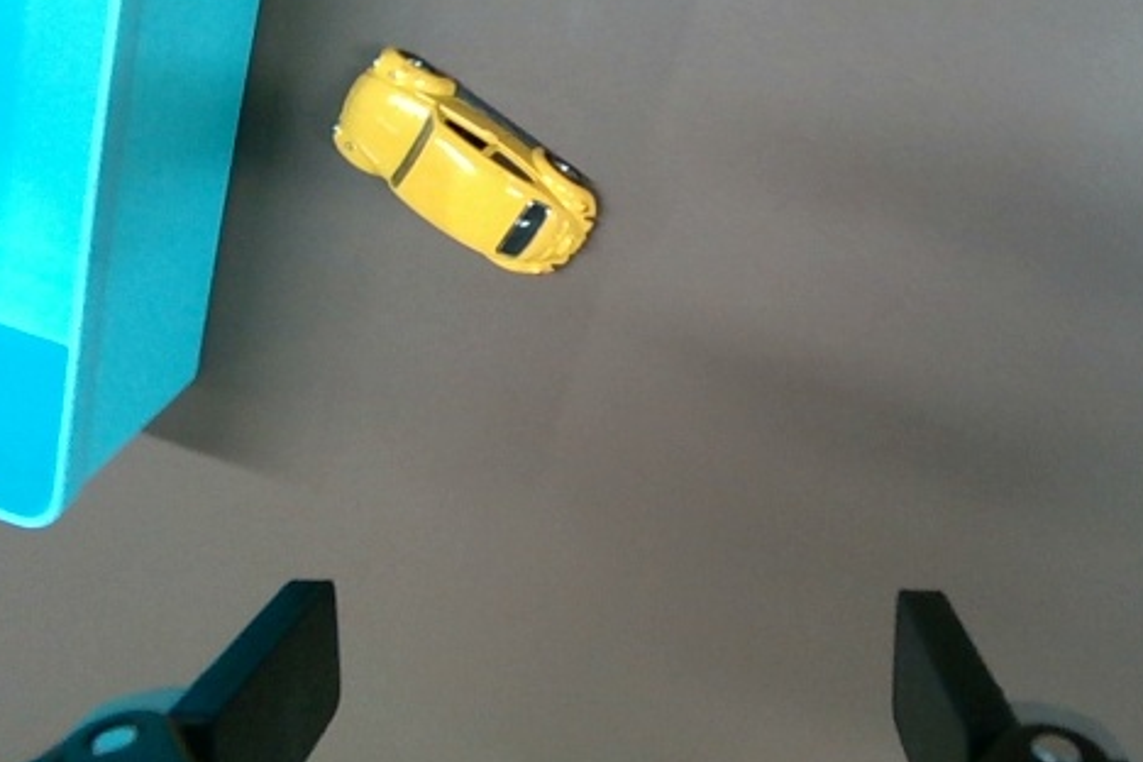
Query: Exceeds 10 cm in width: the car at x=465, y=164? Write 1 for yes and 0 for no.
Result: 0
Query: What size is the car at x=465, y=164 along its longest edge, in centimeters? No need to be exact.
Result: 11 cm.
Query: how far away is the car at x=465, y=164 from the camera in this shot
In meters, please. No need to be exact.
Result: 0.35 m.
